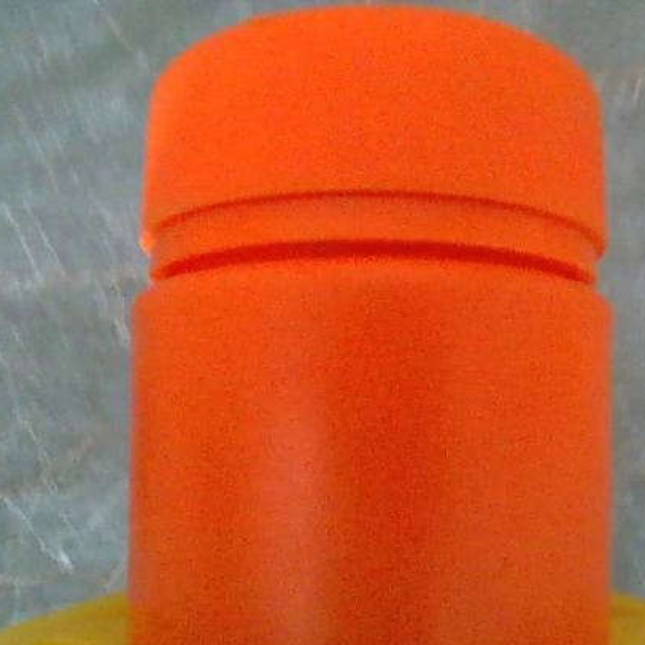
Q: Treated as a south-up map, would the orange bottle at pixel x=372, y=385 lie to the south of the orange cap at pixel x=369, y=123?
A: no
Q: Cutting away the image from the bottom up, is the orange bottle at pixel x=372, y=385 gone before the orange cap at pixel x=369, y=123?
A: yes
